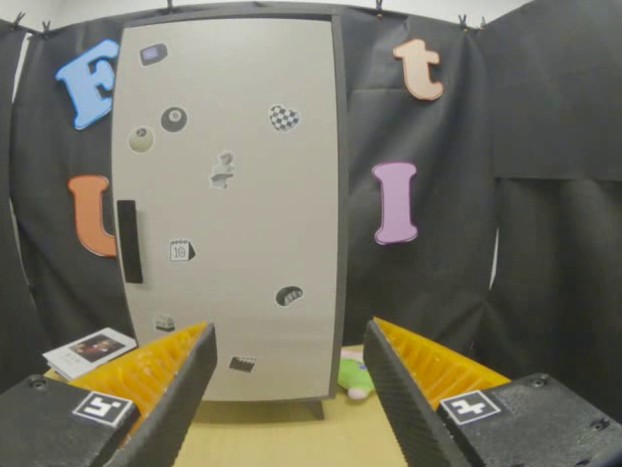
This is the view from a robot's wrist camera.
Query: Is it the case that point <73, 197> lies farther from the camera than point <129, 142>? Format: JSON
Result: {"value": true}
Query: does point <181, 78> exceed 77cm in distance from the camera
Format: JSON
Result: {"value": false}
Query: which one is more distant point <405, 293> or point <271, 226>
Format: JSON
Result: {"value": "point <405, 293>"}
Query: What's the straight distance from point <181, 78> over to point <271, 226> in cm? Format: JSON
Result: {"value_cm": 28.3}
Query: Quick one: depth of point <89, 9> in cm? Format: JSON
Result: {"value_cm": 76.6}
